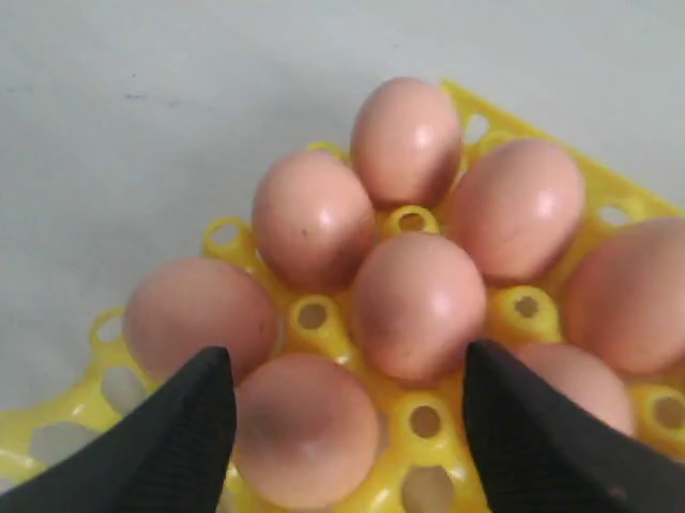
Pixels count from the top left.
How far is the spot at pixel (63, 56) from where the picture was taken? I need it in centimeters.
33.6

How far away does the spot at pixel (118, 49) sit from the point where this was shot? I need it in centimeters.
33.4

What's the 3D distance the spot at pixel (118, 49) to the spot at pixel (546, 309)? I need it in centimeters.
30.0

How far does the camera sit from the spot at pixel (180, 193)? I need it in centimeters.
26.9

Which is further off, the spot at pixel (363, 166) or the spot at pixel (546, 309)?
spot at pixel (363, 166)

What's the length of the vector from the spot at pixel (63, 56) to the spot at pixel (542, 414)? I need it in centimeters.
35.5

